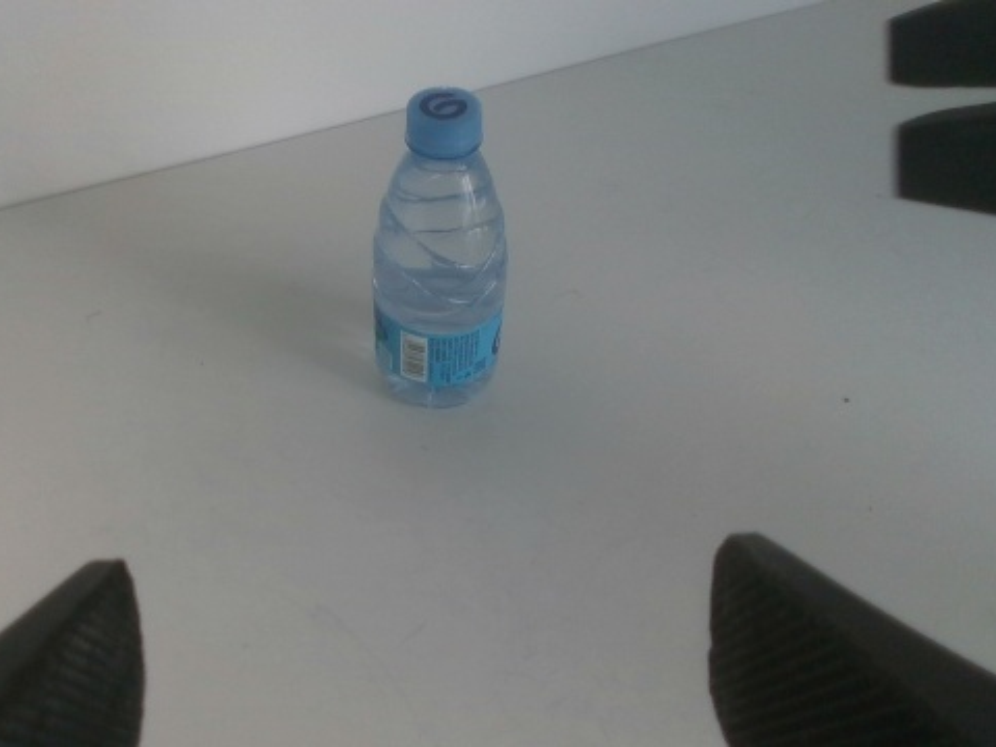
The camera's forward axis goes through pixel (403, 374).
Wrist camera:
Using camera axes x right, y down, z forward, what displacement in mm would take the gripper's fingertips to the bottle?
(11, -86, 285)
